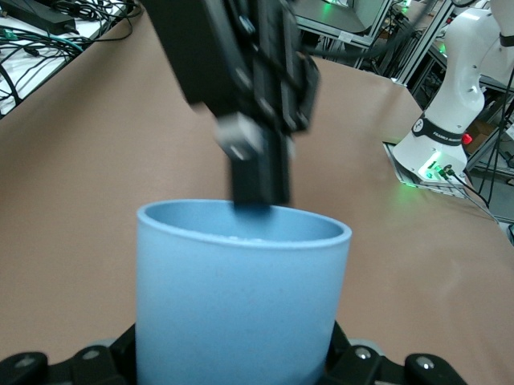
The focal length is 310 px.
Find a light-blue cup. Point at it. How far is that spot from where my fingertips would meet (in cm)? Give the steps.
Where the fingertips would meet: at (239, 313), depth ≈ 16.4 cm
Light-blue cup: at (238, 289), depth ≈ 9.1 cm
Ahead = object depth − fingertip depth = 9.1 − 16.4 = -7.3 cm
Right of the fingertips ≈ 0.4 cm
Down from the fingertips ≈ -3.5 cm
Total distance = √(ahead² + right² + down²) = √((-7.3)² + 0.4² + (-3.5)²) = 8.1 cm
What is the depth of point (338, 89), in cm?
118.1
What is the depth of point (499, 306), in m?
0.61
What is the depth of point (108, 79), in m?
0.82
